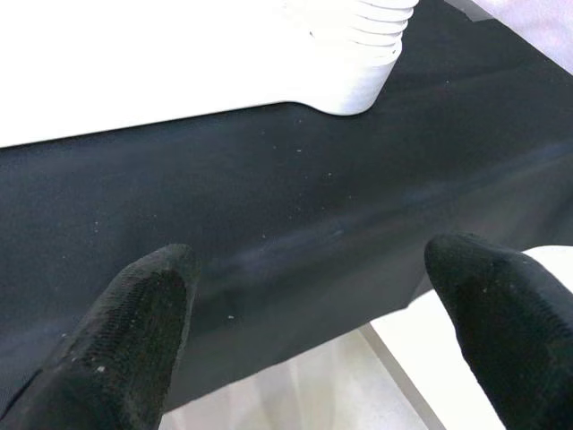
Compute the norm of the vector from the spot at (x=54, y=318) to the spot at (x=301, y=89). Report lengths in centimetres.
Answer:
17.1 centimetres.
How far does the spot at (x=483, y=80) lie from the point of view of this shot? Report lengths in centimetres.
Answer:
29.2 centimetres.
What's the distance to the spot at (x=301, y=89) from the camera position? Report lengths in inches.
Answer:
8.6 inches.
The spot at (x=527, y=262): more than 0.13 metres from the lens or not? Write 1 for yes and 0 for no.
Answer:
0
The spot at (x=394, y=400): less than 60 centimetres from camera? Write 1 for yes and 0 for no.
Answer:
0
